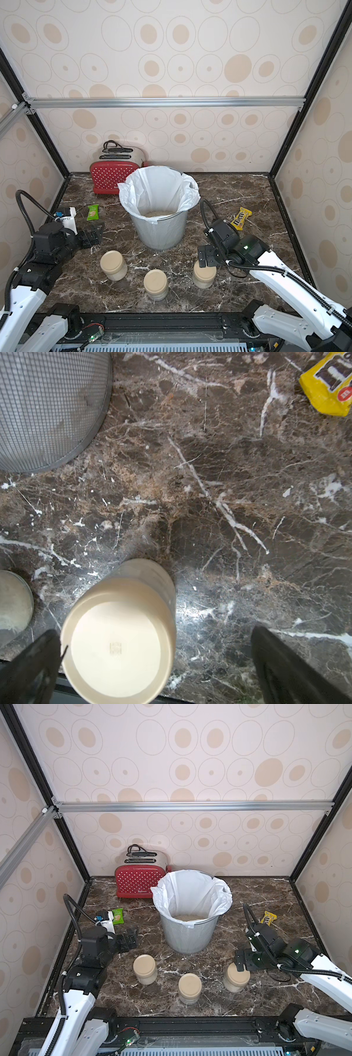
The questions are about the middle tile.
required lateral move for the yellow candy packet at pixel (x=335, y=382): right
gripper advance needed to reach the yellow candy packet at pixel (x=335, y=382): 183 mm
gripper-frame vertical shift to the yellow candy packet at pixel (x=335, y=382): up: 122 mm
